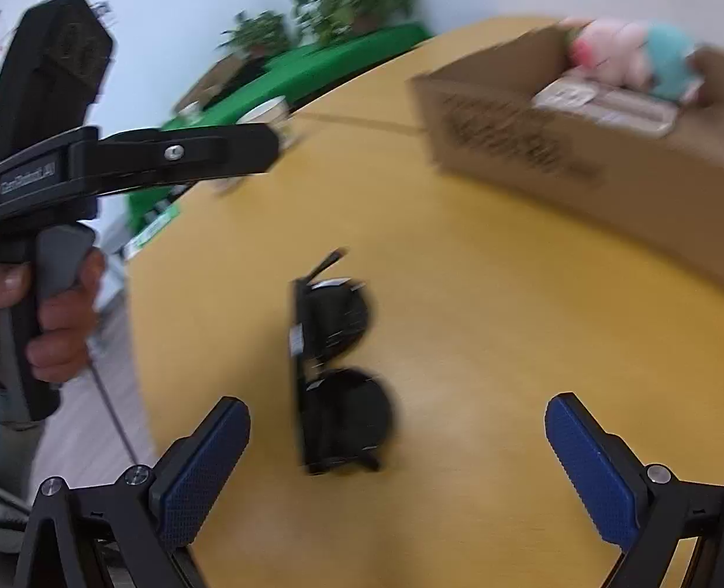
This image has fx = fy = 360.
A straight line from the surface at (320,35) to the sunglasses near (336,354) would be 53.6 inches long.
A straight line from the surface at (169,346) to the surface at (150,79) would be 85.2 inches long.
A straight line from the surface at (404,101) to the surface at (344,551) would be 19.5 inches long.
